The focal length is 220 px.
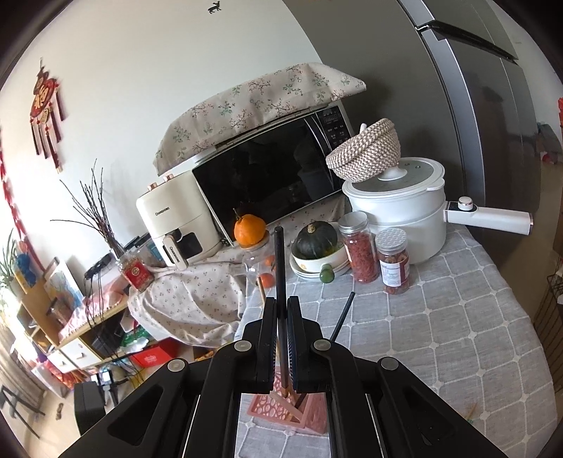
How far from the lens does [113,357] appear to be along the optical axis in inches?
29.53

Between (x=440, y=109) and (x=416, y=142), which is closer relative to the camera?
(x=440, y=109)

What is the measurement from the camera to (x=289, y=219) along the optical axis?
0.641 metres

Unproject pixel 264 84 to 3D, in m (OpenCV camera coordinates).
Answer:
(-0.046, -0.408, 0.427)

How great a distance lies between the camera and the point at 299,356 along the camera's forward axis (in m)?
0.072

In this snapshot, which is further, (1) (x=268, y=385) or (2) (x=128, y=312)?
(2) (x=128, y=312)

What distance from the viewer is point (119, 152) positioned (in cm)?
67.5

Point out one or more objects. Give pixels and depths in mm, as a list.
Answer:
- microwave (278, 169): 552 mm

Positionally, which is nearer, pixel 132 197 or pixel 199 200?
pixel 199 200

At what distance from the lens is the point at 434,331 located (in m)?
0.270

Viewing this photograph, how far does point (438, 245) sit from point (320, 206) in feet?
1.206

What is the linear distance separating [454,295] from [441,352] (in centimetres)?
11.7

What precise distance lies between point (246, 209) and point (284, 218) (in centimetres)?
12.0

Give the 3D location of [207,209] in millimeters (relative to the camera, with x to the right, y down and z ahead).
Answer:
(-247, -125, 675)

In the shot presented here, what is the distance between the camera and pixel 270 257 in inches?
23.59

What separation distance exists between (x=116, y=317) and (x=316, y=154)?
3.673ft

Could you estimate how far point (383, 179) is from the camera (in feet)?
1.296

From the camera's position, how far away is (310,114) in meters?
0.493
